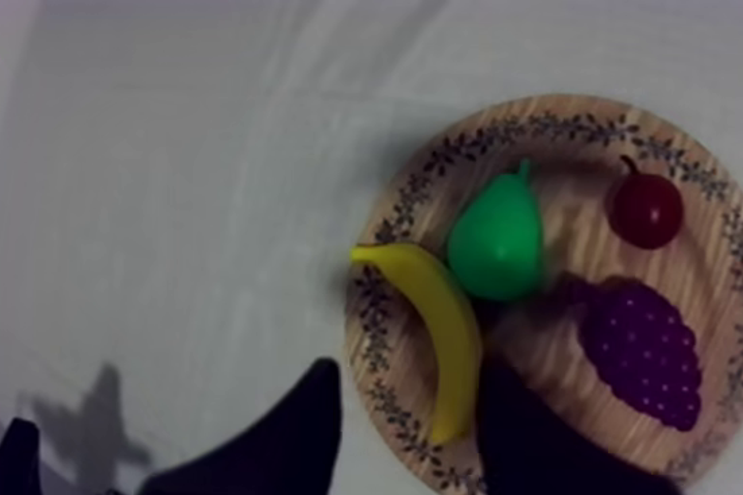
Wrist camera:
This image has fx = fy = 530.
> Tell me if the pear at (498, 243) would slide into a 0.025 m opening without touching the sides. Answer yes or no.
No.
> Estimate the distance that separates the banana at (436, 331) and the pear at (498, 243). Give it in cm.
The distance is about 7.1 cm.
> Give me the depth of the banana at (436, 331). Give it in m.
Around 0.341 m.
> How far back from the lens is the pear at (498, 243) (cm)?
It's roughly 31.9 cm from the lens.
